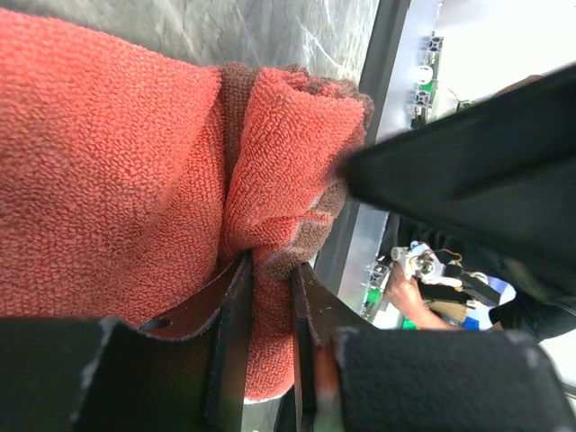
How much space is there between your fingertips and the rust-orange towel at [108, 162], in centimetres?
8.1
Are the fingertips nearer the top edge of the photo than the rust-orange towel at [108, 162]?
no
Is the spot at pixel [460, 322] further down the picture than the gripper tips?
yes
